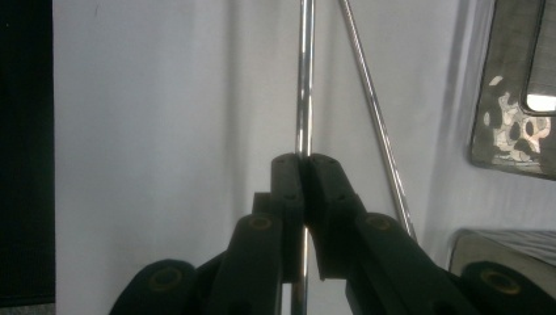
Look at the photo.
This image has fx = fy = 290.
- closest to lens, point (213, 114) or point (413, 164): point (213, 114)
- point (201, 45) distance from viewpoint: 14.8 cm
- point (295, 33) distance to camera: 15.8 cm
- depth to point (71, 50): 13.6 cm
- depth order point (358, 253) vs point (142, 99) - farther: point (142, 99)
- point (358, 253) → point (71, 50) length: 15.6 cm
